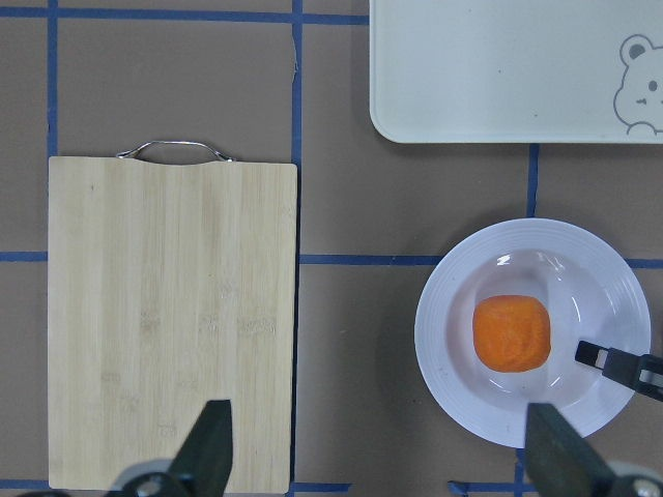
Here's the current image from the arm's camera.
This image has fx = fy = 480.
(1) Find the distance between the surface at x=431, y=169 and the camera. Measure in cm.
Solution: 48.6 centimetres
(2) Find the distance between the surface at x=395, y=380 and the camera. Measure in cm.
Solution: 49.8 centimetres
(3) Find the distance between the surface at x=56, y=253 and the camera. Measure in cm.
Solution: 47.2 centimetres
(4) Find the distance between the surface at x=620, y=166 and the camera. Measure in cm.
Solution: 49.0 centimetres
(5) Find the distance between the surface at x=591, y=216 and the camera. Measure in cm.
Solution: 49.3 centimetres
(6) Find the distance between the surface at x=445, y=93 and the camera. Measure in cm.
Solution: 47.9 centimetres
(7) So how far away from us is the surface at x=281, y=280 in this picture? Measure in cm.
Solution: 47.7 centimetres
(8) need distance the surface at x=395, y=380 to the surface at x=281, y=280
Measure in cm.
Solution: 15.8 centimetres
